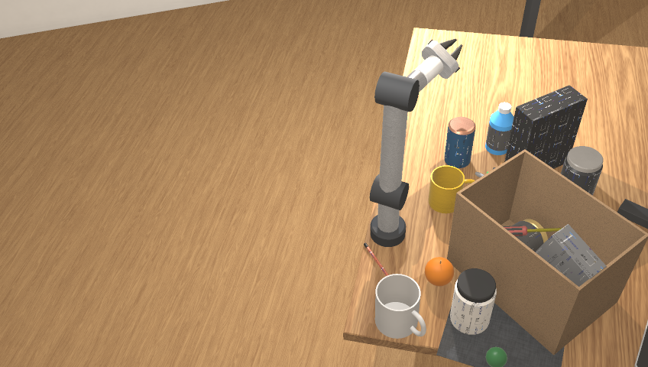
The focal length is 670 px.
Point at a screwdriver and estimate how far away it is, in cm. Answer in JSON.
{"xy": [524, 230], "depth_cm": 138.9}
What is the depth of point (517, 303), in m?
1.335
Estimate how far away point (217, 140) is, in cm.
308.4
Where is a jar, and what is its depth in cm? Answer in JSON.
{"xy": [583, 167], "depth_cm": 150.6}
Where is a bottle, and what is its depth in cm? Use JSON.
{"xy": [500, 130], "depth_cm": 165.7}
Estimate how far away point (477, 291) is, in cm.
127.6
